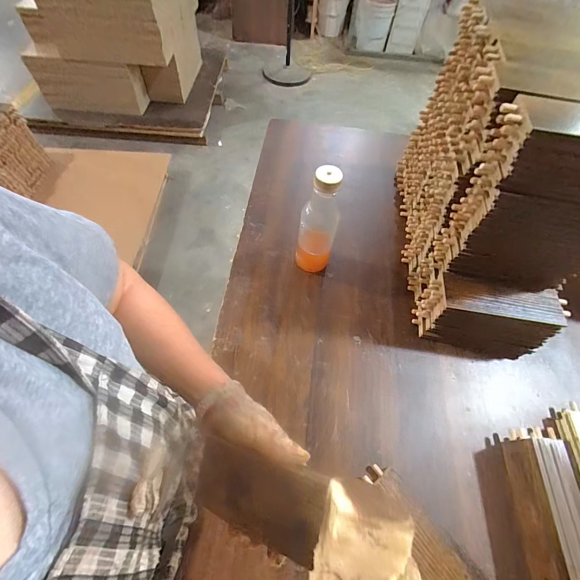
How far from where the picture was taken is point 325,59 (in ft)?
7.812

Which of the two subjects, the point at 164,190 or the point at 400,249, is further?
the point at 164,190

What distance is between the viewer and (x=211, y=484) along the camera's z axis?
29.9cm

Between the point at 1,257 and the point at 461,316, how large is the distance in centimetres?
52.2

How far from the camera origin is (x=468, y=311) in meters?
0.454

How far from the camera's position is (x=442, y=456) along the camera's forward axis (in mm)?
444

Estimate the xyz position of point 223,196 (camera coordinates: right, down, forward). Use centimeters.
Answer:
(-37.8, -53.2, 176.4)

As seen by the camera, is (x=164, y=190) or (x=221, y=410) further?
(x=164, y=190)

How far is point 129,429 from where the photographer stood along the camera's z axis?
0.751 ft

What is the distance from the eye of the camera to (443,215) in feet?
1.586

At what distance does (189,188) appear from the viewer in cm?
181.5

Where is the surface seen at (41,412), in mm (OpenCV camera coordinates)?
(-139, 69, 172)

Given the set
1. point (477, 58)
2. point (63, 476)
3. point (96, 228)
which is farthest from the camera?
point (477, 58)

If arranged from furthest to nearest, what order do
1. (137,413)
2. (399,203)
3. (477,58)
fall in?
(399,203) → (477,58) → (137,413)

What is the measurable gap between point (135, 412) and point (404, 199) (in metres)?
0.629

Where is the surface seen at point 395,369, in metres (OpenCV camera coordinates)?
(0.174, 0.131, 0.509)

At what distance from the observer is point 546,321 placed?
445 millimetres

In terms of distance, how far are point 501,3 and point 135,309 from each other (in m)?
0.645

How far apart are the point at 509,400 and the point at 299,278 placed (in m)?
0.396

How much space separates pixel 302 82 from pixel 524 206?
2.285 meters

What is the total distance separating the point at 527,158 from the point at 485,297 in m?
0.210

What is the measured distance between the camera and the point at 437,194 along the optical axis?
0.491 m
